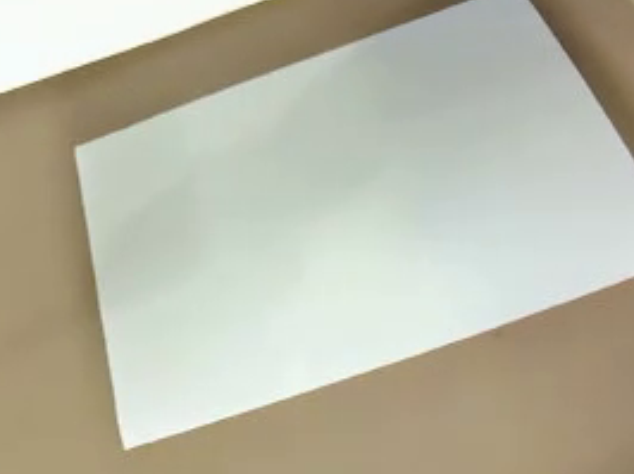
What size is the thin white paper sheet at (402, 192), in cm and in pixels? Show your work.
True size: about 29.6 cm
Opposite edges: (100, 303), (607, 118)
Apparent size = sqrt((607 - 100)^2 + (303 - 118)^2) = 540 px
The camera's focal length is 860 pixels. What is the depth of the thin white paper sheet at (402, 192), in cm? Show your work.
Depth = focal length * true size / apparent size = 860 * 29.6 / 540 = 47.1 cm
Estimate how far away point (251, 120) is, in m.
0.502
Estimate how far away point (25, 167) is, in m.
0.544
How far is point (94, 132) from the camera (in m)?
0.540
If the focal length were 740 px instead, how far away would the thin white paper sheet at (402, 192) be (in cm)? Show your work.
Depth = focal length * true size / apparent size = 740 * 29.6 / 540 = 40.6 cm
